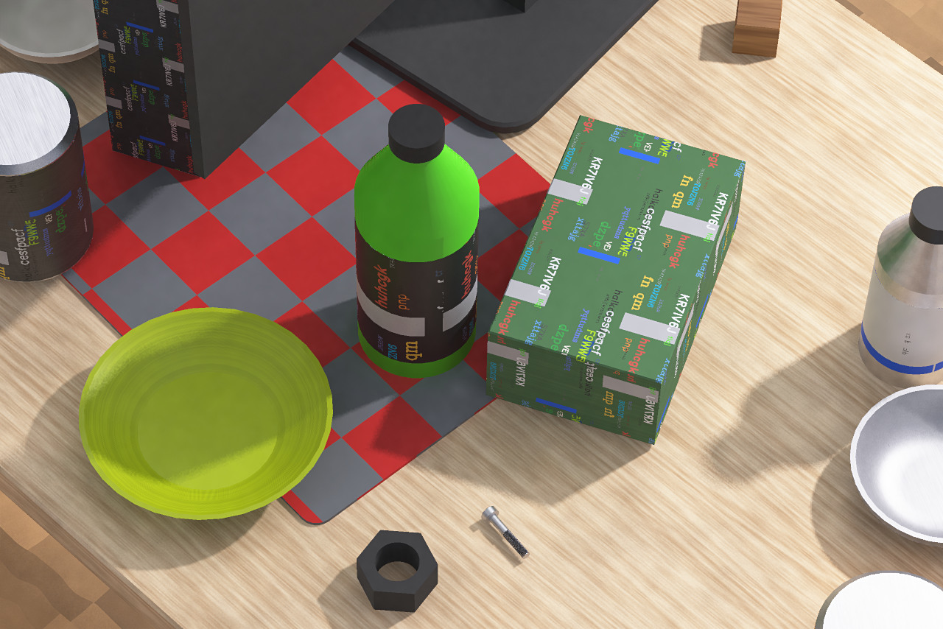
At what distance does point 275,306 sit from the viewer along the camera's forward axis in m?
1.829

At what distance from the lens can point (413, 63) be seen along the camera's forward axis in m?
1.922

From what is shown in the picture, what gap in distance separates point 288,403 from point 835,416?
1.016ft

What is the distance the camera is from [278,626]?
1.711m

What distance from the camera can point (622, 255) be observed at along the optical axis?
1.774 m

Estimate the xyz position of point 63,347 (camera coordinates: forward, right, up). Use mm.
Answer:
(1814, -234, -19)

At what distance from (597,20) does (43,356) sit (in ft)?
1.326

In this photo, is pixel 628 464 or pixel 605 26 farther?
pixel 605 26

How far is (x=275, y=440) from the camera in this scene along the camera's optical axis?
177.2cm

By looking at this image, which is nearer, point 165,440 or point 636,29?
point 165,440

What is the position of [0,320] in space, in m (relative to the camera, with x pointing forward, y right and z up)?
(1.824, -0.272, -0.003)

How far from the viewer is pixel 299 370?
1.783 m

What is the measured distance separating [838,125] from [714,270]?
0.500 feet

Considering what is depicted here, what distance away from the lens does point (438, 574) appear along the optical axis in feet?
5.678

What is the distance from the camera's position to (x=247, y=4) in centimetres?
170.3

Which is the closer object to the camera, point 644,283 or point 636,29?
point 644,283

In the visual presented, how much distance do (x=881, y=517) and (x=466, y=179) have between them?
0.957 ft

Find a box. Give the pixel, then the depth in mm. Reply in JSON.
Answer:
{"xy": [614, 279], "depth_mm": 1765}

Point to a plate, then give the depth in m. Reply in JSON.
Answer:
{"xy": [205, 413], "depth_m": 1.782}
